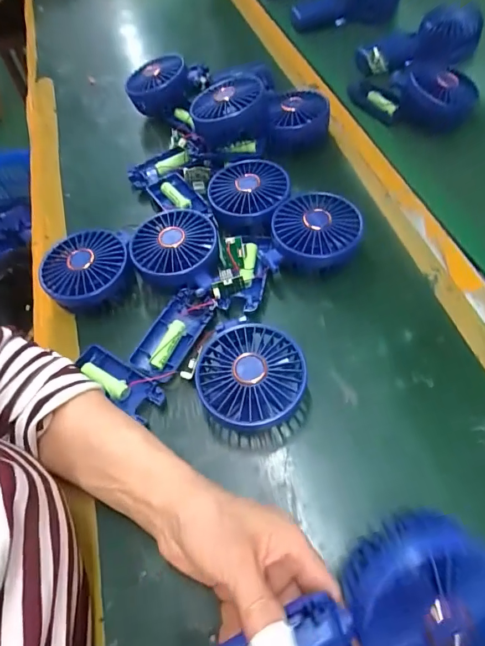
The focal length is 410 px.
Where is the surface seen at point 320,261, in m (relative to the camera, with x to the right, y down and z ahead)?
(0.073, -0.058, 0.382)

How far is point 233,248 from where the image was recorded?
1.313ft

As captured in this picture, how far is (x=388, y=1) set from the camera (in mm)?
673

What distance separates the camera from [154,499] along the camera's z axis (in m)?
0.255

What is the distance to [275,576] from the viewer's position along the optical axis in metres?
0.243

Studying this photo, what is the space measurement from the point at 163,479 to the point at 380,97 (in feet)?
1.784

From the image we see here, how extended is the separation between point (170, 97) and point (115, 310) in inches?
13.27

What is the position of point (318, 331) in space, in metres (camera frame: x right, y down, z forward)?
(0.069, 0.008, 0.370)

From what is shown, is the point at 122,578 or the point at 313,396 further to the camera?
the point at 313,396

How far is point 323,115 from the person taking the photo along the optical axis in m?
0.486

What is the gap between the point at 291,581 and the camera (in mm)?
249

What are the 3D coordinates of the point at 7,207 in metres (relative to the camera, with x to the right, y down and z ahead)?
(-0.769, -0.378, 1.330)

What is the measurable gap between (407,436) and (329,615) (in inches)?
5.90

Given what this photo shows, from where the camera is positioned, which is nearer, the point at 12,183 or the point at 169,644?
the point at 169,644

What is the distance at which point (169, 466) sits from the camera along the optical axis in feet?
0.867

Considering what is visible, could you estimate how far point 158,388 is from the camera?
34.8 cm

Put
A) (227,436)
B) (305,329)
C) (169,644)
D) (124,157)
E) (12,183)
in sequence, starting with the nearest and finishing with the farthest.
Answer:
(169,644), (227,436), (305,329), (124,157), (12,183)

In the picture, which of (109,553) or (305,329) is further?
(305,329)

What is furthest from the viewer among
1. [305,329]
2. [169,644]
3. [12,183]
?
[12,183]

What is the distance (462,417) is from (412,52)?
1.813 ft

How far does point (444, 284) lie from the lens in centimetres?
38.3

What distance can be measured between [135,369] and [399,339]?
23.5cm

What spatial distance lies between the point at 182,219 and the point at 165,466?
10.12 inches
